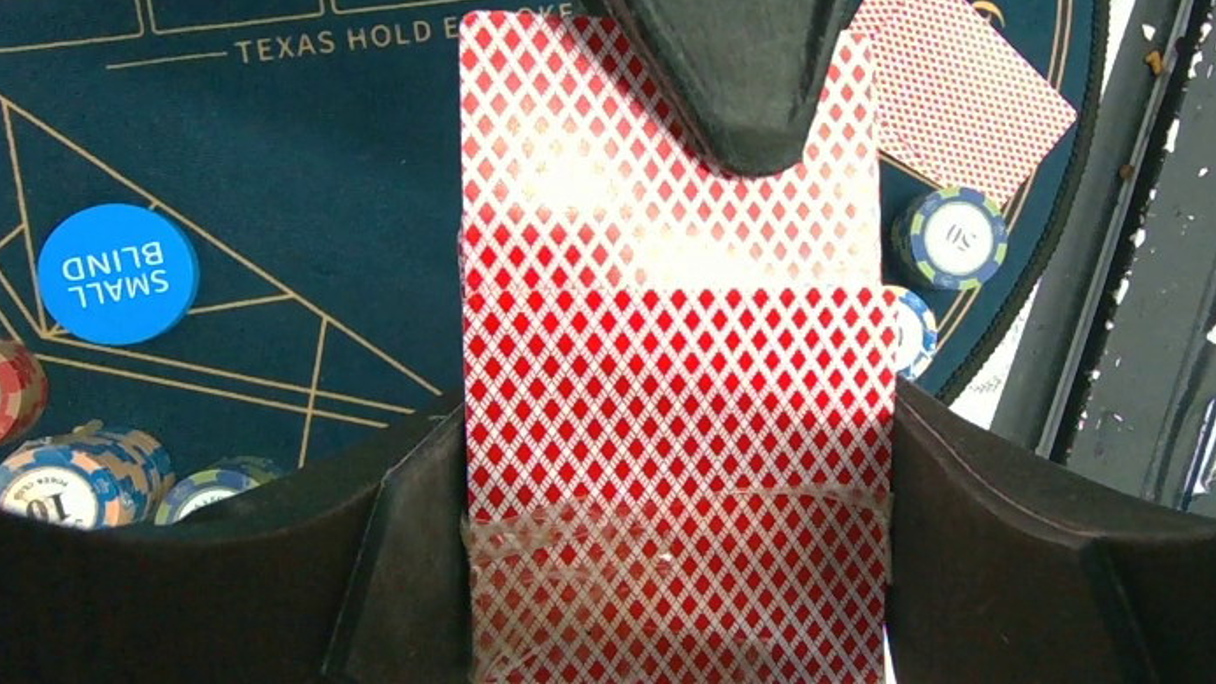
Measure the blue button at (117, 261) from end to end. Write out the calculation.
Physical size: about 5.0 cm
Edges: (117, 204), (117, 344)
Size in the image = 344 - 204 = 140 px
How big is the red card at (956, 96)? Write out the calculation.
Physical size: about 8.6 cm
Edges: (881, 34), (1037, 162)
Size in the image = sqrt((1037 - 881)^2 + (162 - 34)^2) = 202 px
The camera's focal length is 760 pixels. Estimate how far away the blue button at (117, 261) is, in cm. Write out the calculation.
Distance from the camera = focal length * physical size / size in the image = 760 * 5.0 / 140 = 27.1 cm
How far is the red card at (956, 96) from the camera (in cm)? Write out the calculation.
Distance from the camera = focal length * physical size / size in the image = 760 * 8.6 / 202 = 32.4 cm
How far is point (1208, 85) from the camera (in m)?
0.34
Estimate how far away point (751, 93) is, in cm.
10.1
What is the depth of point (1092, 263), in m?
0.34
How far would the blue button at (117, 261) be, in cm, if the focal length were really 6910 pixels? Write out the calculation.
Distance from the camera = focal length * physical size / size in the image = 6910 * 5.0 / 140 = 246.8 cm
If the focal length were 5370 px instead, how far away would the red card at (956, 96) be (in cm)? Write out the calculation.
Distance from the camera = focal length * physical size / size in the image = 5370 * 8.6 / 202 = 228.6 cm
